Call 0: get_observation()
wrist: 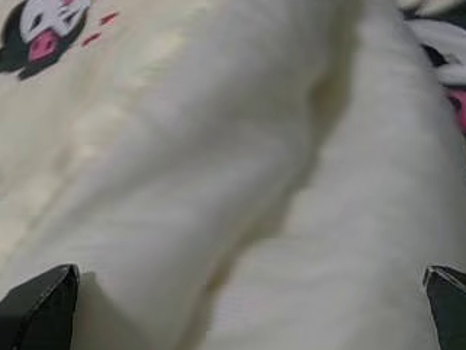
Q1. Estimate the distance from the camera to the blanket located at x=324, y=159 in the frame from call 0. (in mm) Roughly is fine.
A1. 181 mm

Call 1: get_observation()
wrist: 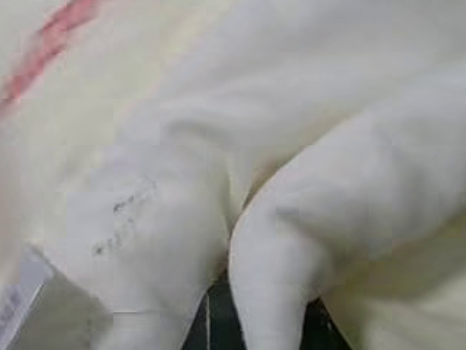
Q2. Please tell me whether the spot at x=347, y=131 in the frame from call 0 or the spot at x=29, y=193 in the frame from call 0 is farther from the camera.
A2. The spot at x=347, y=131 in the frame from call 0

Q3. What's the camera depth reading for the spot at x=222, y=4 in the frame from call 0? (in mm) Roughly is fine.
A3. 198 mm

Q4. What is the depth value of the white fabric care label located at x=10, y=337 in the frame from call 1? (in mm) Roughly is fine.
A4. 92 mm

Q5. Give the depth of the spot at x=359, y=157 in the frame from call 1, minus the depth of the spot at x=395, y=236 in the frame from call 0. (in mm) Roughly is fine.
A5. -44 mm

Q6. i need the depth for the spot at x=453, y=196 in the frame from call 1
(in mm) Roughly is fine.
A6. 104 mm

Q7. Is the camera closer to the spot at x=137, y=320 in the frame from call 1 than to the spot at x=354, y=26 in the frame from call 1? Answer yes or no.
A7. Yes

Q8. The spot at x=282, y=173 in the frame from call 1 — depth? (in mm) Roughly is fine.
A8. 104 mm

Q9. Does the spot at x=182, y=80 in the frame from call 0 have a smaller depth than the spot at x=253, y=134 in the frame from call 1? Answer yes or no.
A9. No

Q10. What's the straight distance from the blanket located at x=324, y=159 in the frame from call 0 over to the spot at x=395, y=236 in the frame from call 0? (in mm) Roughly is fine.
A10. 43 mm

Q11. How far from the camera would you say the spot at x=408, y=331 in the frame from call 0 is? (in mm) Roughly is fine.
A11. 119 mm

